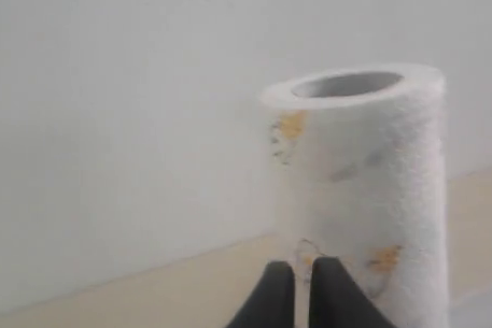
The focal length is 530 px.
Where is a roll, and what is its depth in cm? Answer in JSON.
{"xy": [368, 205], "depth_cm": 21.4}
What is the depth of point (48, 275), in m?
0.566
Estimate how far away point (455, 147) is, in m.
0.680
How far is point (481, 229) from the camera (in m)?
0.566
